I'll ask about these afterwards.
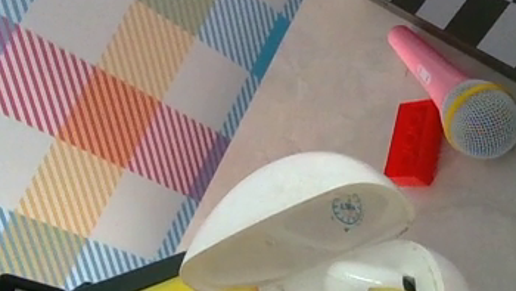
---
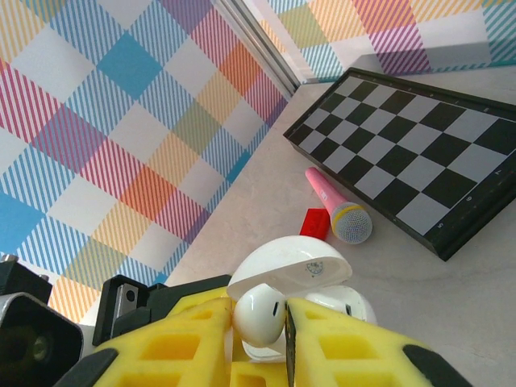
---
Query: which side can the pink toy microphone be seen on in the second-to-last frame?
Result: right
